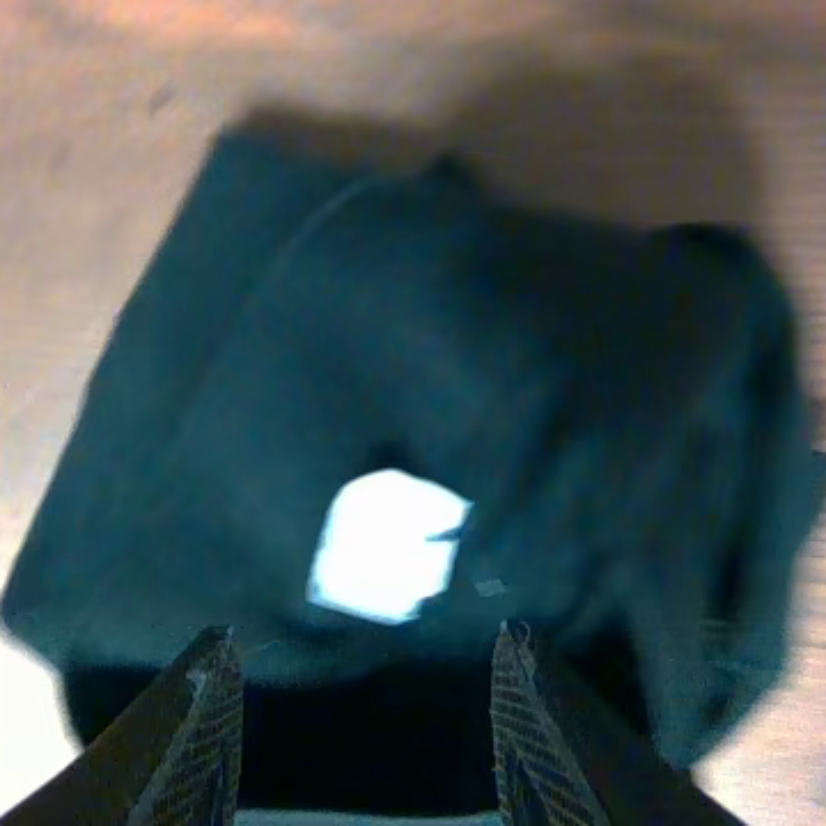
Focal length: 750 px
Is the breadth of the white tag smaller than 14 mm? No.
